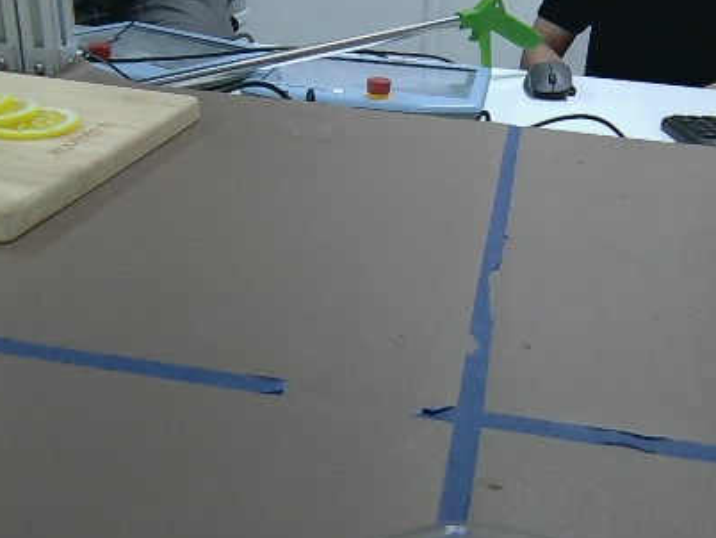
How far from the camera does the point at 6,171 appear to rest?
1.517 ft

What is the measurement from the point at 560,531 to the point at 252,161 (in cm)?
36.0

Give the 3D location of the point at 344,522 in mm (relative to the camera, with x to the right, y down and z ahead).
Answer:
(-4, 80, 256)

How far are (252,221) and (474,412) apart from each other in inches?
7.95

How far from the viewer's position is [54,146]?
503 millimetres

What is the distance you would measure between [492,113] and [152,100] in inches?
23.13

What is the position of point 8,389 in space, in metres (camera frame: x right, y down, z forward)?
(-0.131, 0.045, 0.312)

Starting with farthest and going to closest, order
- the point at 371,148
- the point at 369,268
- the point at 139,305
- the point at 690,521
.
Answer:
the point at 371,148, the point at 369,268, the point at 139,305, the point at 690,521

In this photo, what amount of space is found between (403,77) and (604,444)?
85.3 cm

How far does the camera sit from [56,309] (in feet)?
1.203

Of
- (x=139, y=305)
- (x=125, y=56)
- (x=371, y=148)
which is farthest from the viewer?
(x=125, y=56)

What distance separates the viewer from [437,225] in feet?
1.552

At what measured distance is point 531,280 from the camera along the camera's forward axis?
416mm

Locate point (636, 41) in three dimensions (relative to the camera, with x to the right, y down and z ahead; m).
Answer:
(0.540, -0.440, 1.597)

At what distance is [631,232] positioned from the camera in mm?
477

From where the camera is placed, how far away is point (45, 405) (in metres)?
0.304

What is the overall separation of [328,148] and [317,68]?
55.0 cm

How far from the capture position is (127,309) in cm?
37.0

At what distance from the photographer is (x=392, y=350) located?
0.350 metres

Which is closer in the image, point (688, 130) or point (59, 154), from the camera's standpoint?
point (59, 154)

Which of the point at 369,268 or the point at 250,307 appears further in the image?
the point at 369,268

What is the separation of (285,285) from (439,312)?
0.075 metres

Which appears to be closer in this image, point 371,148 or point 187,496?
point 187,496
